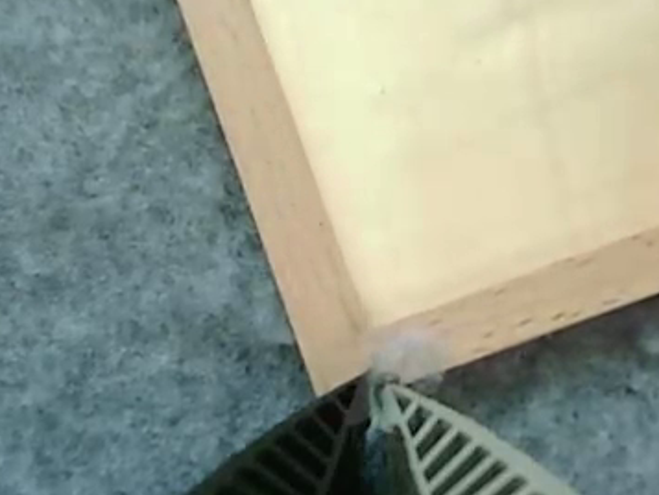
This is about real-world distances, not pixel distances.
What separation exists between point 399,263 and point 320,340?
0.017 metres

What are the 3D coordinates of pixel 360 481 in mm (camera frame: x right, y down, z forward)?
(4, 32, 115)

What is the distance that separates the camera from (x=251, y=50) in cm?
13.6

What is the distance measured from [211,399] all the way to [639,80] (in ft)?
0.277

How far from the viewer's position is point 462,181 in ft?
0.426

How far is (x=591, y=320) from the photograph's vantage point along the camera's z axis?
0.126 meters

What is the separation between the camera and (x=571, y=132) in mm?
128

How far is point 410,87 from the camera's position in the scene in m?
0.133

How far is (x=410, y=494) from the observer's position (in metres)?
0.097

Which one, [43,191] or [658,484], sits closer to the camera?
[658,484]

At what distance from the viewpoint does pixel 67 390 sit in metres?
0.141

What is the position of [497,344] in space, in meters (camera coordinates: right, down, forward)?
(0.025, 0.014, 0.120)

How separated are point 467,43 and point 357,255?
38 millimetres

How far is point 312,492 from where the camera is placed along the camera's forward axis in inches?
3.99

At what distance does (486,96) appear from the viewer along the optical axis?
13.1 cm

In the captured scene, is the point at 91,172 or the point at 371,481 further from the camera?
the point at 91,172

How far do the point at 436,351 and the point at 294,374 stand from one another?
25mm

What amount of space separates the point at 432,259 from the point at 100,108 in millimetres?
61

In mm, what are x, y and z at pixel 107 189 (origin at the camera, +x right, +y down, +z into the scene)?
(-36, -10, 143)

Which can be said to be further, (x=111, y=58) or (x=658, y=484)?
(x=111, y=58)
